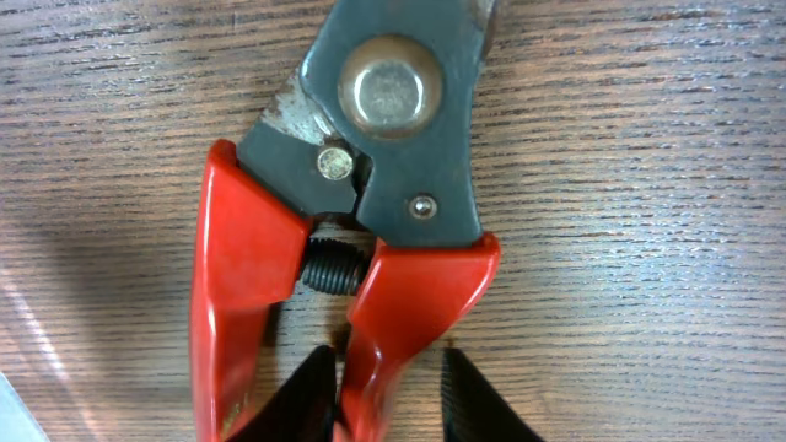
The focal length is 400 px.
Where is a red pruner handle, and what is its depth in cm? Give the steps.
Position in the image: (252, 233)
Endpoints: (192, 288), (284, 299)
Apparent span = √((284 − 192)² + (299 − 288)²) = 93 px
Actual span ≈ 1.7 cm
Distance from the camera = focal length × actual span ÷ apparent span = 400 × 1.7 ÷ 93 = 7.3 cm
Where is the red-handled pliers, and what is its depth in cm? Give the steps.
Position in the image: (353, 149)
Endpoints: (199, 221), (478, 221)
Apparent span = 478 − 199 = 279 px
Actual span ≈ 4.7 cm
Distance from the camera = focal length × actual span ÷ apparent span = 400 × 4.7 ÷ 279 = 6.7 cm
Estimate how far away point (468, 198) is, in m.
0.064
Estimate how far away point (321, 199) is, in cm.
6.6
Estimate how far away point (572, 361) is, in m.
0.098
